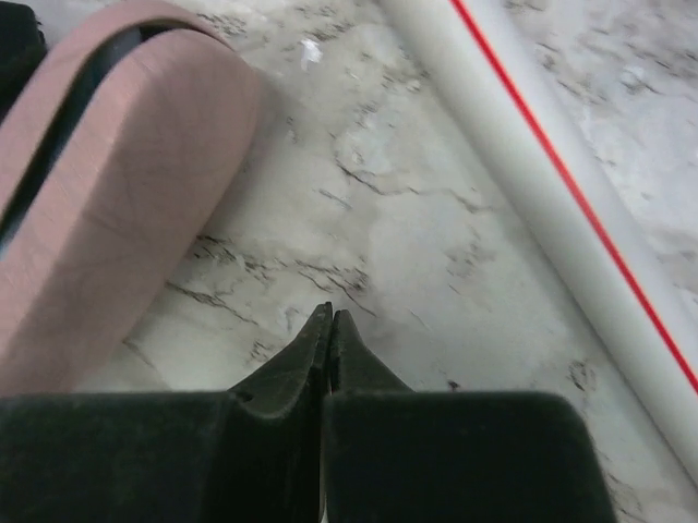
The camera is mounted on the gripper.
**In this image, is pixel (397, 194) over 7cm away from the camera? Format: JSON**
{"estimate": true}

**In this image, is pixel (233, 111) over 27cm away from the camera? Format: JSON**
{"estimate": false}

**In this image, is pixel (40, 122) over 5.7cm away from the camera? Format: JSON**
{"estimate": true}

**In this image, is pixel (73, 278) over 20cm away from the camera? Format: JSON**
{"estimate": false}

**In this image, is pixel (525, 72) over 20cm away from the camera? Format: JSON**
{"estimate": false}

**In this image, is pixel (404, 70) over 6cm away from the camera? Format: JSON**
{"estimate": true}

**I'd like the distance from the camera to pixel (460, 311). Answer in cm. Format: JSON**
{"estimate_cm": 15.5}

